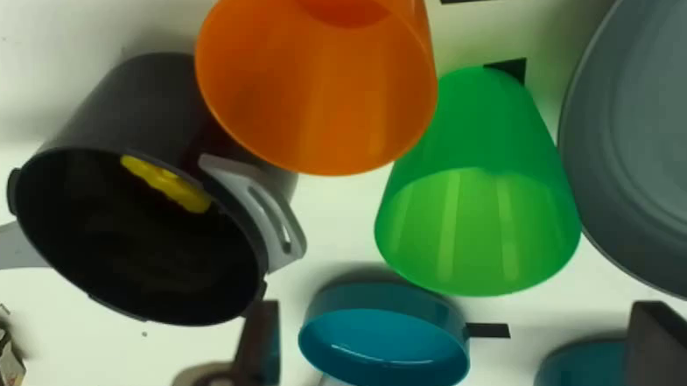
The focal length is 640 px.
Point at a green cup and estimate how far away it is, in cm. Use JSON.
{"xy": [476, 228], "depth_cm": 29.5}
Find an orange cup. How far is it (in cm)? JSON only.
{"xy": [312, 51], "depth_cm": 26.7}
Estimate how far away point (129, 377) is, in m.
0.595
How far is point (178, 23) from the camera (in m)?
0.292
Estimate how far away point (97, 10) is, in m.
0.294
